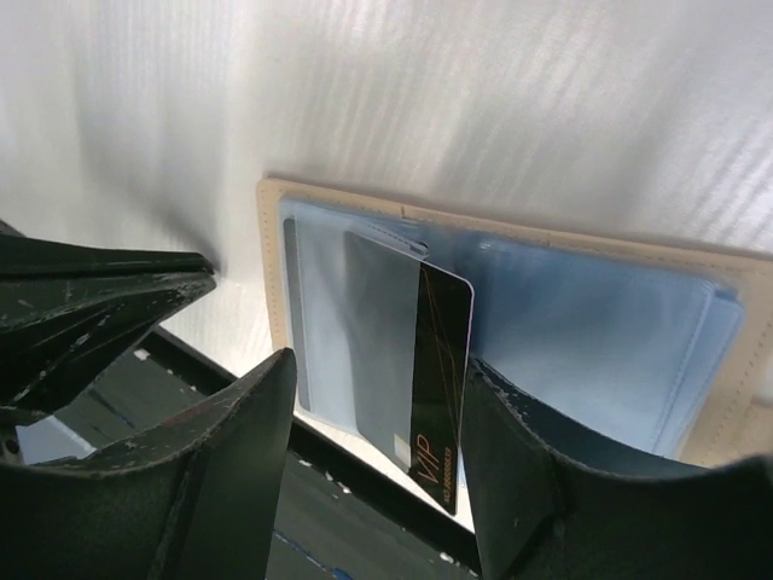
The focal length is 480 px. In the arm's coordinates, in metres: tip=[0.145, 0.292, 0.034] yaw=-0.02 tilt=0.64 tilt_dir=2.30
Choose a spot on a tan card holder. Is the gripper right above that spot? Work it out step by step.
Tan card holder: pixel (733, 423)
Spot straight below the gripper: (391, 340)
Gap right in the picture ~ 0.101 m
Gap up in the picture ~ -0.007 m
Picture right, in the arm's axes = (cos(yaw), sin(yaw)) = (cos(-0.02), sin(-0.02)) = (1.000, -0.020)
Picture up, in the arm's axes = (-sin(yaw), cos(yaw)) = (0.020, 1.000)
Move = gap right * picture right + gap up * picture up = 0.101 * (1.000, -0.020) + (-0.007) * (0.020, 1.000) = (0.101, -0.009) m
Target = tip + move = (0.145, 0.292) + (0.101, -0.009) = (0.246, 0.283) m
Length of the move = sqrt(0.101**2 + (-0.009)**2) = 0.101 m
Lined up (within 0.02 m)? 0.101 >= 0.02, so no
